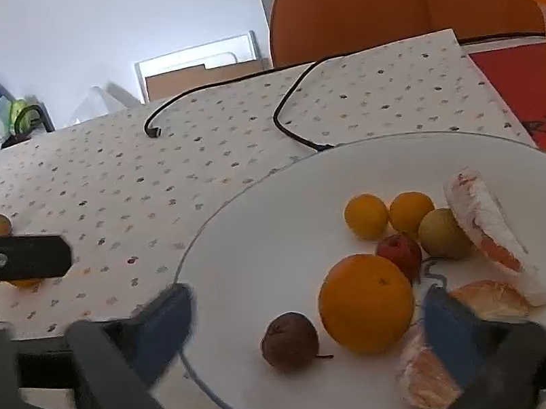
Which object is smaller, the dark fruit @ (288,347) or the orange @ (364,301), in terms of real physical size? dark fruit
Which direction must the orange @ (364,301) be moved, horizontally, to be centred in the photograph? left
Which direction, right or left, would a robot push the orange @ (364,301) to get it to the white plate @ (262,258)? left
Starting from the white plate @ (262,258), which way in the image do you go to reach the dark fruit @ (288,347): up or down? down
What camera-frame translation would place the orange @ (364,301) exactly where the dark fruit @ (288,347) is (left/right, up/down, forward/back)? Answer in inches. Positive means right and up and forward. (-1.2, -0.8, 0.1)
